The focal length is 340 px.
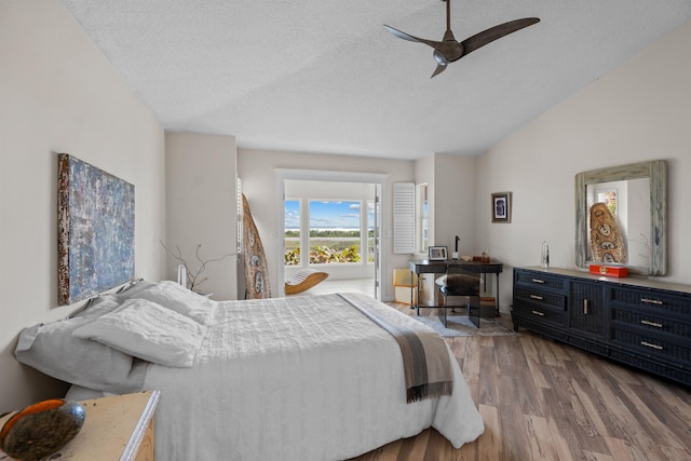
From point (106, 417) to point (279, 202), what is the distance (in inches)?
156

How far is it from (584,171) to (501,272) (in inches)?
67.7

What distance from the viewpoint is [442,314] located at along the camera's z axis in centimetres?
462

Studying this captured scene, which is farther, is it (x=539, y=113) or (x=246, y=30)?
(x=539, y=113)

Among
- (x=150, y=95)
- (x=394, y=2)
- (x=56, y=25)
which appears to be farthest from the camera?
(x=150, y=95)

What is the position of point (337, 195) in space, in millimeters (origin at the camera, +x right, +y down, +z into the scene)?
(-194, -828, 8117)

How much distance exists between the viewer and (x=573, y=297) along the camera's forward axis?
3.36 meters

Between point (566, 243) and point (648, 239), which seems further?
point (566, 243)

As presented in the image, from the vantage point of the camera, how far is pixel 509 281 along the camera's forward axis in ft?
15.6

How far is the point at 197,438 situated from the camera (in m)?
1.50

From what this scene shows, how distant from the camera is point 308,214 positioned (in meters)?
7.95

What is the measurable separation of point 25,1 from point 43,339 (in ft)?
4.73

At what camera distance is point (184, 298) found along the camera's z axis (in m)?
2.47

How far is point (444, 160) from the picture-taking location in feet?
17.1

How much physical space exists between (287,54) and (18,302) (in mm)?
2340

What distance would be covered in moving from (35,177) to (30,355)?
76cm

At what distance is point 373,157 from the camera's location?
5.41 meters

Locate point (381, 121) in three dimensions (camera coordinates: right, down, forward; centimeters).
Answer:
(43, -130, 404)

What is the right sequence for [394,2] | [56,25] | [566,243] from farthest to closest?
[566,243] → [394,2] → [56,25]

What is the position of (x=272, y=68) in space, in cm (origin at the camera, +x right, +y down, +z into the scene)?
(-62, -138, 288)

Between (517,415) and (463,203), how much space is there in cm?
359

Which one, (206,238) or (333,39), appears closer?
(333,39)

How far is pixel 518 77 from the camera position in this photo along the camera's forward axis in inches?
135
